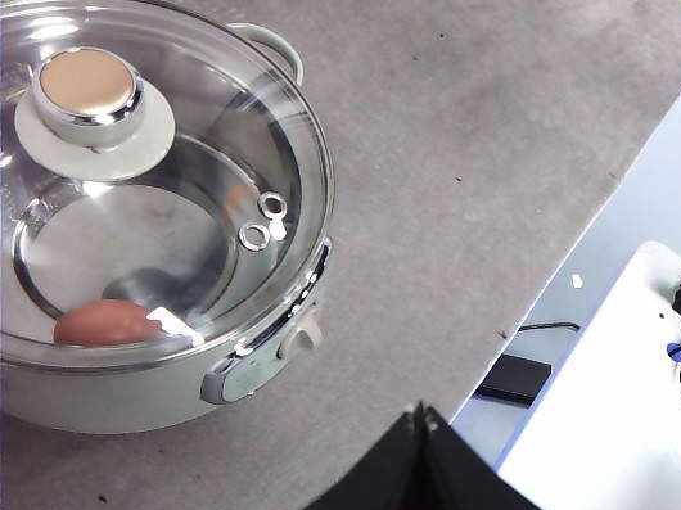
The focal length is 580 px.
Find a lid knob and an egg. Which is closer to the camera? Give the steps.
Lid knob: pixel (86, 90), depth ≈ 26.7 cm
Egg: pixel (100, 321), depth ≈ 31.0 cm
Comparison: 26.7 < 31.0
Closer to the camera: lid knob
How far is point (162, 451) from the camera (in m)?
0.396
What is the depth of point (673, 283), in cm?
58.3
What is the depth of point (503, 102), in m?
0.628
